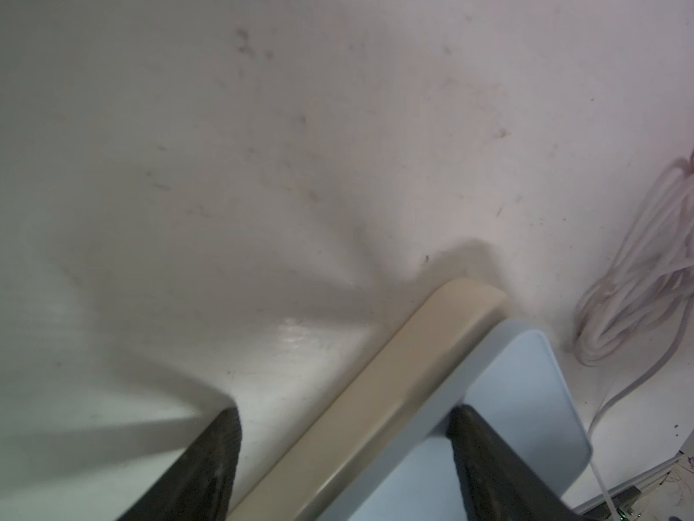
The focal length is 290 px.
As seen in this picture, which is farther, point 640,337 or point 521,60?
point 640,337

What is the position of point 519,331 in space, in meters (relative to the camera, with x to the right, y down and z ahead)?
(0.053, 0.020, 0.089)

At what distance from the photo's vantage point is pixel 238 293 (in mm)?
80

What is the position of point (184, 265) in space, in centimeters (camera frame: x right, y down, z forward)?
(-4.0, 0.1, 7.2)

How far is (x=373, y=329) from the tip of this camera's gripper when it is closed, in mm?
29

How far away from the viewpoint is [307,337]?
3.75 inches

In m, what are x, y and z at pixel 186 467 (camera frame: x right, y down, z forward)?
(-0.038, 0.046, 0.070)

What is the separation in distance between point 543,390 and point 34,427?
0.152 meters

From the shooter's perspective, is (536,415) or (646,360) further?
(646,360)

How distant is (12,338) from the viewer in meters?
0.064

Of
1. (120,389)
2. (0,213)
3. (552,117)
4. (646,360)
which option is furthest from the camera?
(646,360)

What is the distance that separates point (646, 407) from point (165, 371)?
45.7 centimetres

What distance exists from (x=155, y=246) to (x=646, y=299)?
0.917 feet

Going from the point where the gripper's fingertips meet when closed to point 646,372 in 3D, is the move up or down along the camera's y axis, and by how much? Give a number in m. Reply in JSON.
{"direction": "down", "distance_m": 0.046}

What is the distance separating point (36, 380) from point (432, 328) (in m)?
0.107

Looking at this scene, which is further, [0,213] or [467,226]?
[467,226]

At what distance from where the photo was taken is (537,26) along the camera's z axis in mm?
85

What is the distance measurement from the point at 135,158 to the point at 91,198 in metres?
0.012

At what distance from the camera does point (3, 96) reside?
1.95 inches

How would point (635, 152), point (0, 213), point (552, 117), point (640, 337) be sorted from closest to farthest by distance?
1. point (0, 213)
2. point (552, 117)
3. point (635, 152)
4. point (640, 337)

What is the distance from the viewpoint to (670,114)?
131 millimetres

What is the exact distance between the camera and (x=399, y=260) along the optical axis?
0.321 ft

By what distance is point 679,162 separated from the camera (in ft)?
0.489

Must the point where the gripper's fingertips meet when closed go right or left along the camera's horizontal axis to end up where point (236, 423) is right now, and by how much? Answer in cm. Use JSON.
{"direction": "left", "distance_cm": 3.5}

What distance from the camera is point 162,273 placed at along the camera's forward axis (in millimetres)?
71

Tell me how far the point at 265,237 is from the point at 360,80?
44 millimetres

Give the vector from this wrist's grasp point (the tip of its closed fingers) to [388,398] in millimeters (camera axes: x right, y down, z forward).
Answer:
(14, -7, 0)
